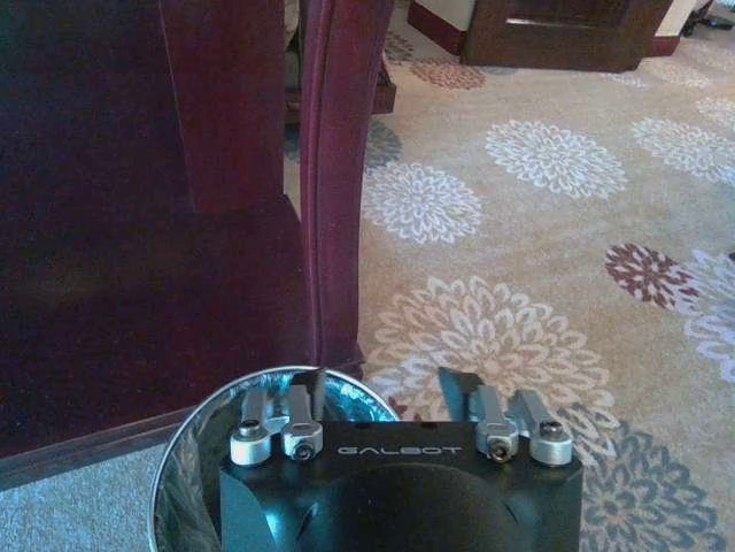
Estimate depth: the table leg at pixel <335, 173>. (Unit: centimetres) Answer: 49.7 cm
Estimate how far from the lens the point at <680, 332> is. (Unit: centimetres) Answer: 91.6 cm
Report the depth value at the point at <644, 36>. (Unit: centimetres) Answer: 192.6 cm
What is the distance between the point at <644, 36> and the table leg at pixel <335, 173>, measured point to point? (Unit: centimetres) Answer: 210.8 cm
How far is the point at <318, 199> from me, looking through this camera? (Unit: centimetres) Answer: 51.4 cm
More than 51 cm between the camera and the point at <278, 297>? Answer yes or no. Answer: yes
